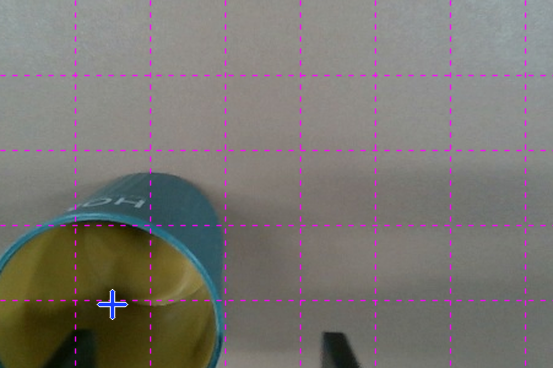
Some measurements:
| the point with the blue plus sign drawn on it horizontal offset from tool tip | Left by 6 cm |
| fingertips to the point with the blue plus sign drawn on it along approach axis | 9 cm |
